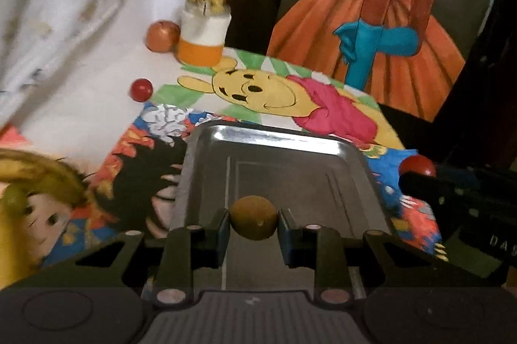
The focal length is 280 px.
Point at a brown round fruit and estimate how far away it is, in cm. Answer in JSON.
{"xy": [253, 218], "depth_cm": 13.5}
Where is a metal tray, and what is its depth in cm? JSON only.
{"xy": [349, 188], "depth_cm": 29.9}
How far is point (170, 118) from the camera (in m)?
0.334
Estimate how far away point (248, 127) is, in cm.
33.0
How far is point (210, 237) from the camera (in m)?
0.105
